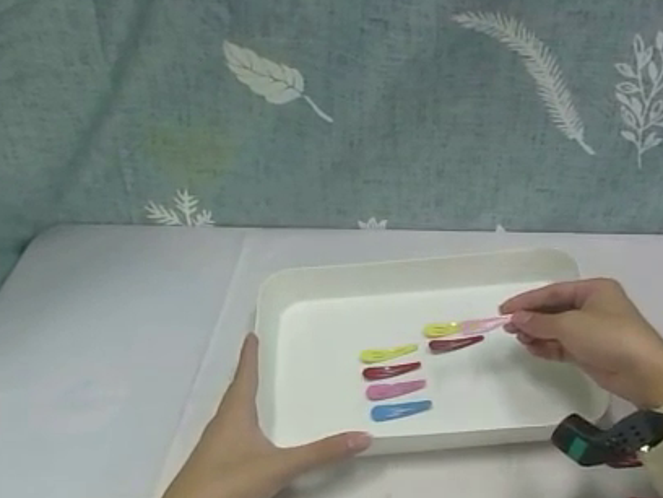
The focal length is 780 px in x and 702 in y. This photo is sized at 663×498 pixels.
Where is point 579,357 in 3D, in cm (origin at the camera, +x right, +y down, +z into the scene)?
(16.7, 8.2, 50.9)

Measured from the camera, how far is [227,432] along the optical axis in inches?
21.99

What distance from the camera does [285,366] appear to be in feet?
2.18

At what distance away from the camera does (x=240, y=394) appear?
59.2 centimetres

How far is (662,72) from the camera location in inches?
22.98

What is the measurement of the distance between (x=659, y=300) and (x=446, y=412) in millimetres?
209

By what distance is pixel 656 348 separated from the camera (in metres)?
0.47

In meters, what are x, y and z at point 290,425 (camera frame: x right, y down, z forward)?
(-0.029, 0.150, 0.618)

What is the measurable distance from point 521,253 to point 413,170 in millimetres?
129

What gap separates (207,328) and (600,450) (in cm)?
37.4

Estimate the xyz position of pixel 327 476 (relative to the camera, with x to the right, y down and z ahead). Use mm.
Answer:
(-1, 185, 585)

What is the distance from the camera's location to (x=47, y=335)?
743 mm

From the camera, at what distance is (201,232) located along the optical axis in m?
0.81

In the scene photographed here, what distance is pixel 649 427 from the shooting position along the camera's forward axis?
0.45 m

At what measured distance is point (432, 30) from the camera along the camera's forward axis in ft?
1.91
